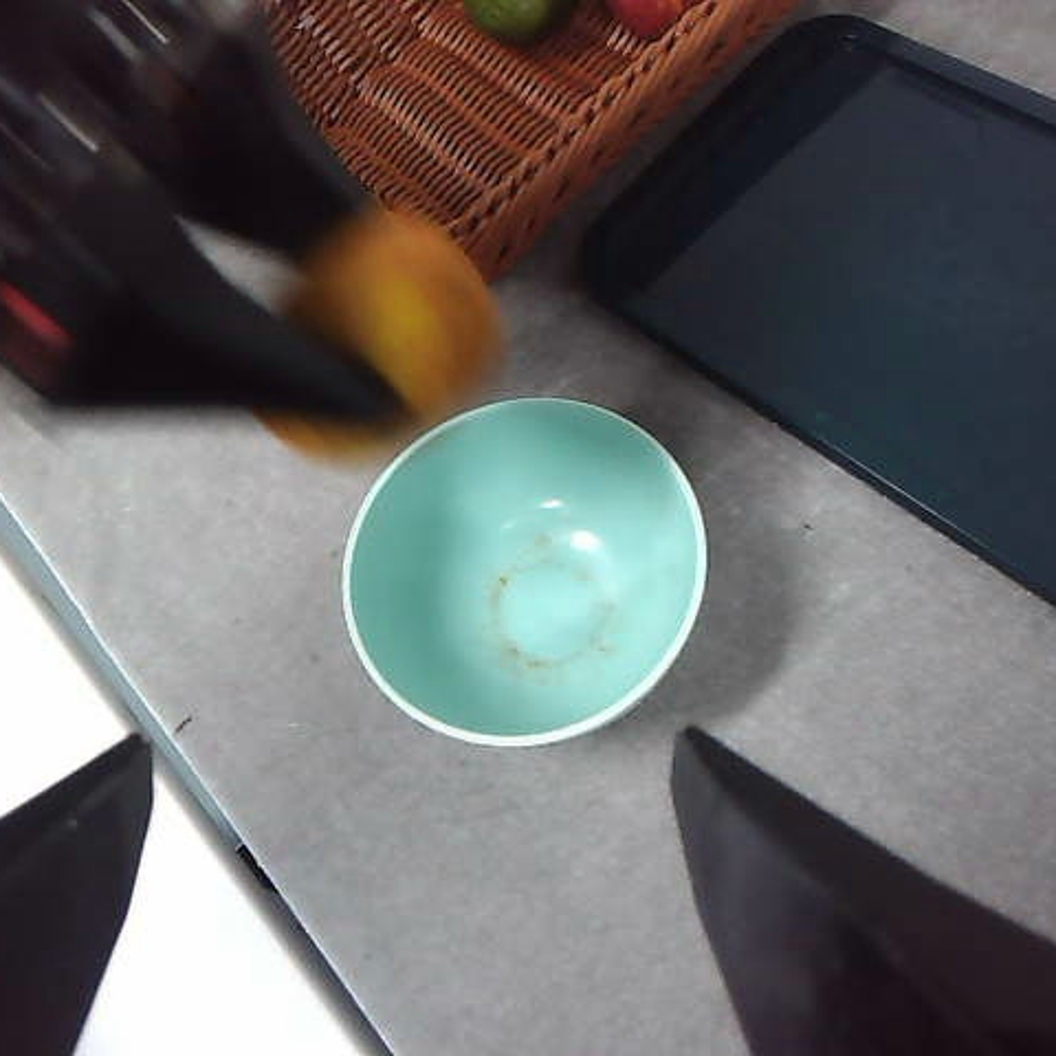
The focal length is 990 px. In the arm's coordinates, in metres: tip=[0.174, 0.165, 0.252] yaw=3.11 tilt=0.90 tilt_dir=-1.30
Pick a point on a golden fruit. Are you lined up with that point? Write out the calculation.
Golden fruit: pixel (390, 322)
Where the gripper would land if lowered straight down: (658, 935)
Error right in the picture ≈ -0.019 m
Error up in the picture ≈ 0.102 m
Picture right, in the arm's axes = (cos(yaw), sin(yaw)) = (cos(3.11), sin(3.11)) = (-1.000, 0.032)
Picture up, in the arm's axes = (-sin(yaw), cos(yaw)) = (-0.032, -1.000)
Move = error right * picture right + error up * picture up = -0.019 * (-1.000, 0.032) + 0.102 * (-0.032, -1.000) = (0.016, -0.103) m
New position = tip + move = (0.174, 0.165) + (0.016, -0.103) = (0.190, 0.062) m
Length of the move = sqrt(0.016^2 + (-0.103)^2) = 0.104 m
Lined up (within 0.02 m)? 0.104 >= 0.02, so no
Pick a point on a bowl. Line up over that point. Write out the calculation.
Bowl: pixel (529, 568)
Where the gripper would land if lowered straight down: (658, 935)
Error right in the picture ≈ -0.033 m
Error up in the picture ≈ 0.128 m
Picture right, in the arm's axes = (cos(yaw), sin(yaw)) = (cos(3.11), sin(3.11)) = (-1.000, 0.032)
Picture up, in the arm's axes = (-sin(yaw), cos(yaw)) = (-0.032, -1.000)
Move = error right * picture right + error up * picture up = -0.033 * (-1.000, 0.032) + 0.128 * (-0.032, -1.000) = (0.029, -0.129) m
New position = tip + move = (0.174, 0.165) + (0.029, -0.129) = (0.203, 0.036) m
Length of the move = sqrt(0.029^2 + (-0.129)^2) = 0.132 m
Lined up to begin with (within 0.02 m)? 0.132 >= 0.02, so no
